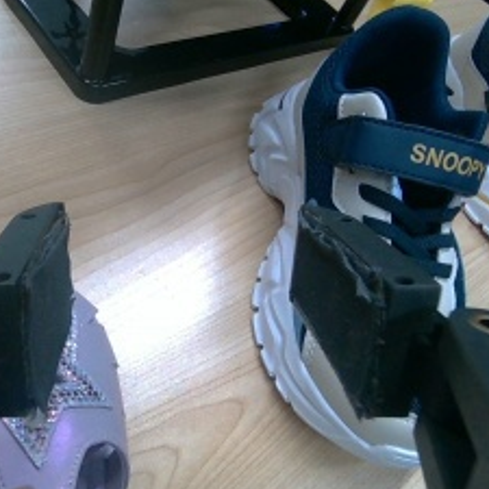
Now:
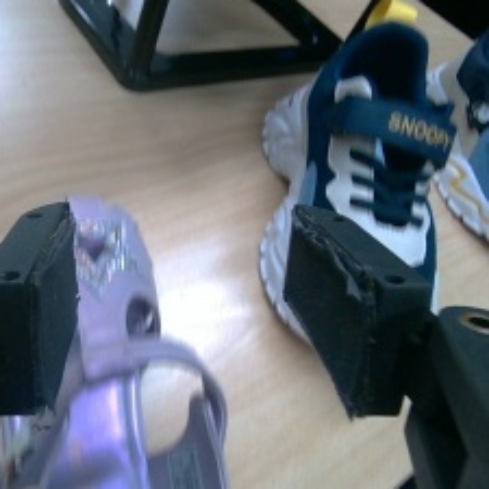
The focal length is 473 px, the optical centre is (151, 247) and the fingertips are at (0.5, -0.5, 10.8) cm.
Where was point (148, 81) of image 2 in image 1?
[109, 88]
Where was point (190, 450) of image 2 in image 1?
out of view
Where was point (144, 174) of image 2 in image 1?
[108, 215]
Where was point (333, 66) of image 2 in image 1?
[333, 67]
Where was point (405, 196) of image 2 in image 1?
[429, 240]
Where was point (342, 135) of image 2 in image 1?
[349, 169]
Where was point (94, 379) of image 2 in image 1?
out of view
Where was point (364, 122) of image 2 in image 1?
[377, 154]
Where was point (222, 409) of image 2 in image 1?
out of view
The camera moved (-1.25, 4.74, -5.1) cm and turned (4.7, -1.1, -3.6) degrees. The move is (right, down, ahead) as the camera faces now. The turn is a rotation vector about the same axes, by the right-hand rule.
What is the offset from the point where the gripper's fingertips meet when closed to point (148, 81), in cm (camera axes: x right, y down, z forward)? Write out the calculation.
Match in image 1: (109, 88)
Lens distortion: small
Without the rotation = (109, 88) rotated by (-4.7, 1.1, 3.6) degrees = (128, 128)
Shift in y = 128 - 81 = 47 px
Pixels from centre = 128 - 247 = -119 px
Depth = (focal length · move down - pixels from centre · move ahead) / shift = (473 · 4.74 - (-119) · (-5.1)) / 47 = (2242.02 - 606.9) / 47 = 1635.12 / 47 = 34.8 cm
Right of the camera = (x - centre x) · depth / focal length = (148 - 151) · 34.8 / 473 = -0.2 cm
Down from the camera = (y - centre y) · depth / focal length = (81 - 247) · 34.8 / 473 = -12.2 cm
From the fingertips = (right, down, depth) - fingertips = (-0.2, -12.2, 34.8) - (0.5, -0.5, 10.8) = (-0.7, -11.7, 24.0) cm
Is that point where the fingertips would close? no
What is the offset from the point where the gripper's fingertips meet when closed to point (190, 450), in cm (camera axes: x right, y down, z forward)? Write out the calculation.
Match in image 1: out of view, so can't triangulate
Estimated depth ≈ 15.7 cm
Right of the camera = (x - centre x) · depth / focal length = (190 - 151) · 15.7 / 473 = 1.3 cm
Down from the camera = (y - centre y) · depth / focal length = (450 - 247) · 15.7 / 473 = 6.7 cm
From the fingertips = (right, down, depth) - fingertips = (1.3, 6.7, 15.7) - (0.5, -0.5, 10.8) = (0.8, 7.2, 4.9) cm
Is that point where the fingertips would close? no
